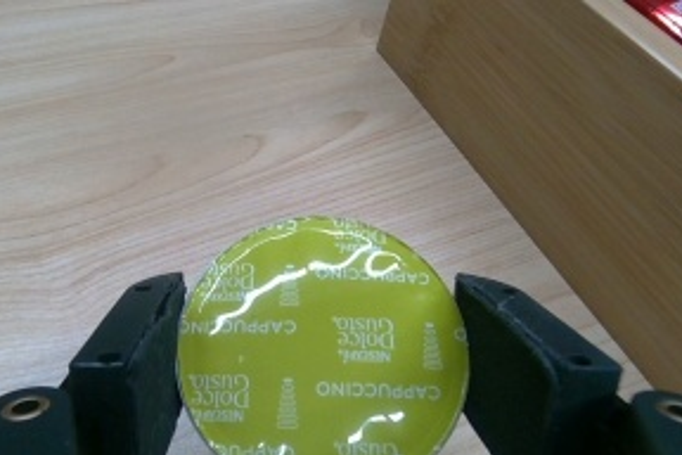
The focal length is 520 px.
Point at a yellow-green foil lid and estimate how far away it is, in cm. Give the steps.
Pixel: (325, 368)
Endpoints: (178, 360), (467, 360)
Apparent span = 467 − 178 = 289 px
Actual span ≈ 4.6 cm
Distance from the camera = focal length × actual span ÷ apparent span = 520 × 4.6 ÷ 289 = 8.3 cm
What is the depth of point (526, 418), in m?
0.071
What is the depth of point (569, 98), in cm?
16.6
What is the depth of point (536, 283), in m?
0.189
